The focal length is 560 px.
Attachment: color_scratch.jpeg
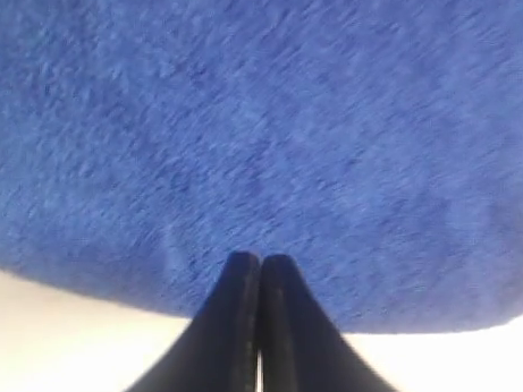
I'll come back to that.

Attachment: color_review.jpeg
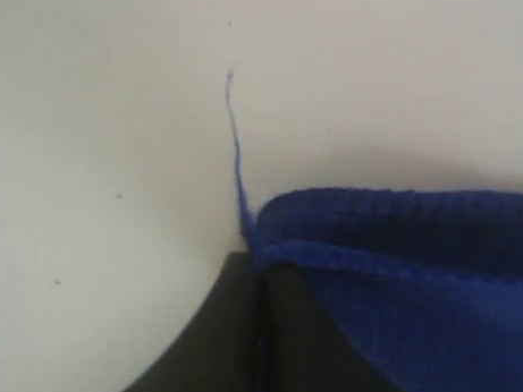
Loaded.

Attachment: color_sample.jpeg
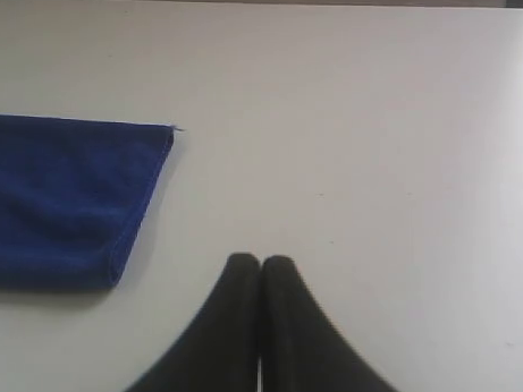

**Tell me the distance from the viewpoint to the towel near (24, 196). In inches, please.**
15.3 inches.

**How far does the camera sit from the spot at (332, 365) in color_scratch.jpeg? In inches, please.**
3.1 inches.

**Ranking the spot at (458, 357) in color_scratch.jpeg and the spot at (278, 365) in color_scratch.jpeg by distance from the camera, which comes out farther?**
The spot at (458, 357) in color_scratch.jpeg.

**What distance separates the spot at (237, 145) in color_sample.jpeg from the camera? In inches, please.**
17.8 inches.

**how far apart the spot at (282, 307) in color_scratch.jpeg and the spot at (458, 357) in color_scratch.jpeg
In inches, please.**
5.0 inches.

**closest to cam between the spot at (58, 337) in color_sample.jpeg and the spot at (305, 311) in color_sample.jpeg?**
The spot at (305, 311) in color_sample.jpeg.

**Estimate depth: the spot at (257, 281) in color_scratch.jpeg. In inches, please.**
4.1 inches.

